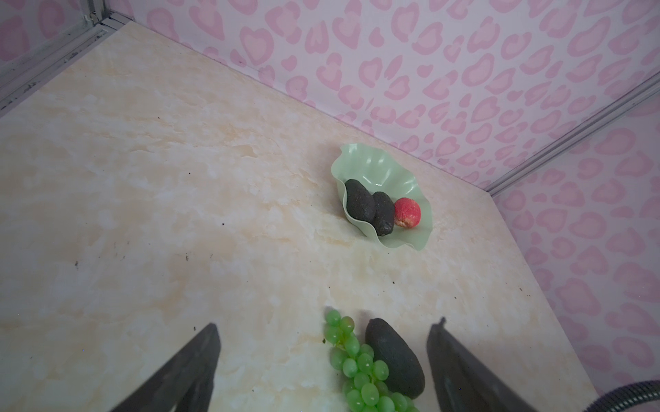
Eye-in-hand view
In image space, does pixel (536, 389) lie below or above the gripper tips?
below

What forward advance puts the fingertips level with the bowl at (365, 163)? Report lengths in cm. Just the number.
41.6

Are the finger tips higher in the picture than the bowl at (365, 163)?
no

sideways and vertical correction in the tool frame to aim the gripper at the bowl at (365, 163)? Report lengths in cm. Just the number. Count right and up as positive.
[9.9, -5.9]

